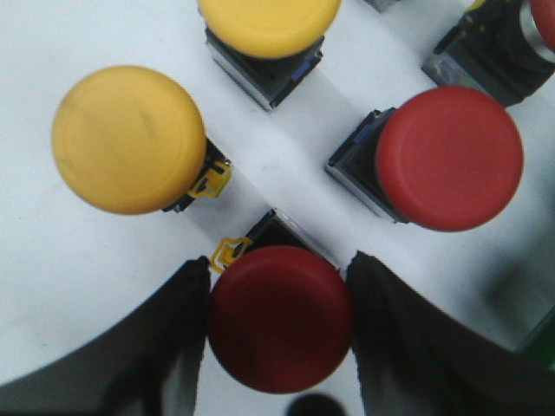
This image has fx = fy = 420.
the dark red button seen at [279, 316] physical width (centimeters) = 3.8
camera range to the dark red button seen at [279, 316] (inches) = 4.3
